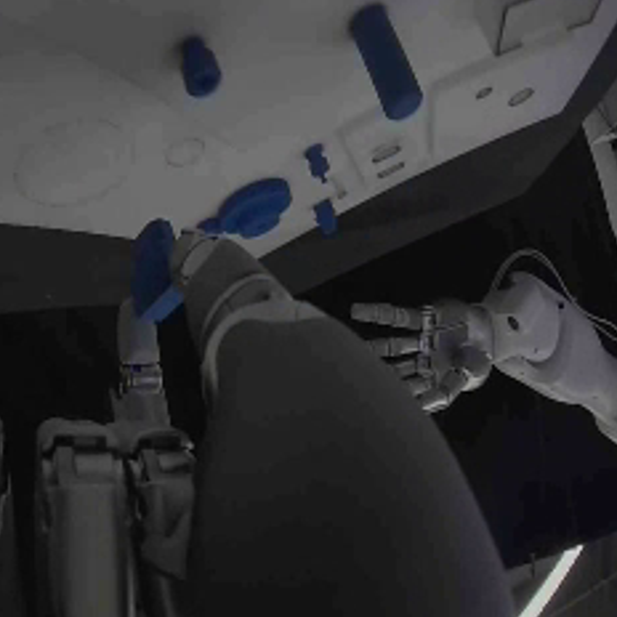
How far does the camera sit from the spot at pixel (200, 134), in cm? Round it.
18 cm
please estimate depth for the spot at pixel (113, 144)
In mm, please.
155 mm
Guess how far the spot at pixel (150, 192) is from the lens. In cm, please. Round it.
21 cm
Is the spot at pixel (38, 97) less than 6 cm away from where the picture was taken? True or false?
false
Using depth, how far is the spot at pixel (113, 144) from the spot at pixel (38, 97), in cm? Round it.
5 cm
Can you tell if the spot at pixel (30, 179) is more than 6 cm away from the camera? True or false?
true
